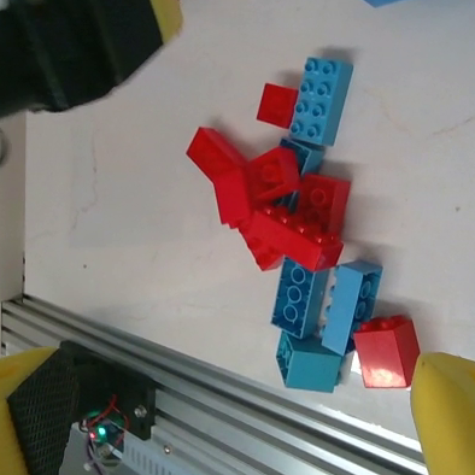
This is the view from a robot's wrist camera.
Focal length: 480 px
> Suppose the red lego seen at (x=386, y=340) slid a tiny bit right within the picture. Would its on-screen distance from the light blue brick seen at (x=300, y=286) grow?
yes
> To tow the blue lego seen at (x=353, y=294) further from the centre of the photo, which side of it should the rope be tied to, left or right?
right
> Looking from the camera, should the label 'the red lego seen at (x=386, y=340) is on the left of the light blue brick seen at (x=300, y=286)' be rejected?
yes
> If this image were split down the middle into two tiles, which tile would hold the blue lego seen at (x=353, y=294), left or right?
right
